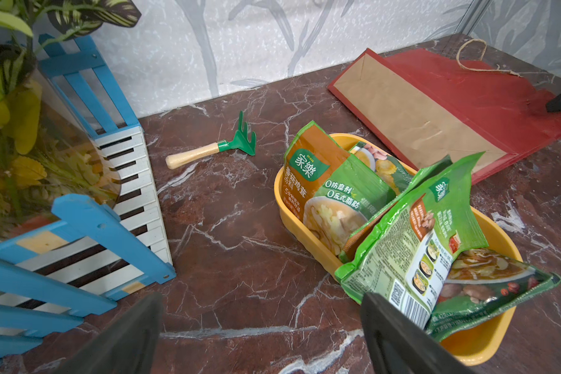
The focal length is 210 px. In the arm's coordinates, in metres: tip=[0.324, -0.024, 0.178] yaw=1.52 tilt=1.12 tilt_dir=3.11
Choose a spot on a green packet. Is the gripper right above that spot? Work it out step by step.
Green packet: pixel (491, 282)
Going straight down, the gripper lands at: (265, 335)
Gap right in the image: about 0.205 m
Gap up in the image: about 0.032 m
Image right, in the arm's axes = (cos(yaw), sin(yaw)) = (cos(1.52), sin(1.52)) = (0.051, 0.999)
Image up, in the arm's axes = (-sin(yaw), cos(yaw)) = (-0.999, 0.051)
Move = gap right * image right + gap up * image up = 0.205 * (0.051, 0.999) + 0.032 * (-0.999, 0.051) = (-0.022, 0.206) m
New position = tip + move = (0.324, -0.024) + (-0.022, 0.206) = (0.302, 0.182) m
Distance to move = sqrt((-0.022)^2 + 0.206^2) = 0.207 m
Lined up (within 0.02 m)? 0.207 >= 0.02, so no
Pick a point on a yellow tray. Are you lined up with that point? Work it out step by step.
Yellow tray: pixel (472, 344)
Going straight down, the gripper lands at: (265, 335)
Gap right in the image: about 0.173 m
Gap up in the image: about -0.010 m
Image right, in the arm's axes = (cos(yaw), sin(yaw)) = (cos(1.52), sin(1.52)) = (0.051, 0.999)
Image up, in the arm's axes = (-sin(yaw), cos(yaw)) = (-0.999, 0.051)
Move = gap right * image right + gap up * image up = 0.173 * (0.051, 0.999) + (-0.010) * (-0.999, 0.051) = (0.019, 0.172) m
New position = tip + move = (0.324, -0.024) + (0.019, 0.172) = (0.343, 0.148) m
Distance to move = sqrt(0.019^2 + 0.172^2) = 0.173 m
Lined up (within 0.02 m)? 0.173 >= 0.02, so no
